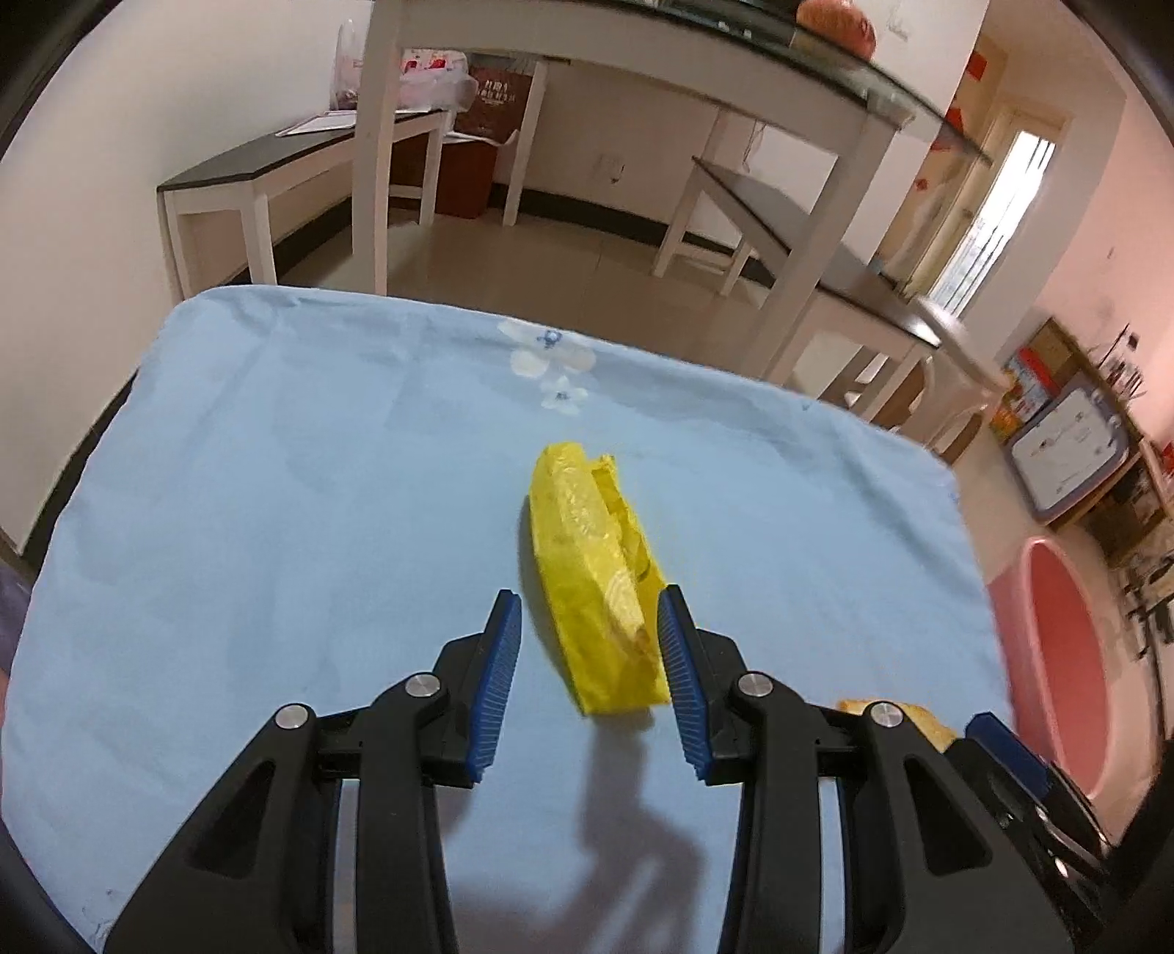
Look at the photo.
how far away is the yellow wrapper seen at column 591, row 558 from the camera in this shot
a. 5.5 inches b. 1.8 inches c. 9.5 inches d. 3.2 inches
a

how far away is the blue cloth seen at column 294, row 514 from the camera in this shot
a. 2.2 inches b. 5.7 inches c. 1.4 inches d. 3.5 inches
b

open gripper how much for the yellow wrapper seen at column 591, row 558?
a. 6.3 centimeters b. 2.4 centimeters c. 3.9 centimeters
c

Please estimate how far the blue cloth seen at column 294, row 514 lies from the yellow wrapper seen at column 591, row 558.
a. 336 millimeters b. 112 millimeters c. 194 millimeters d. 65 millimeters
b

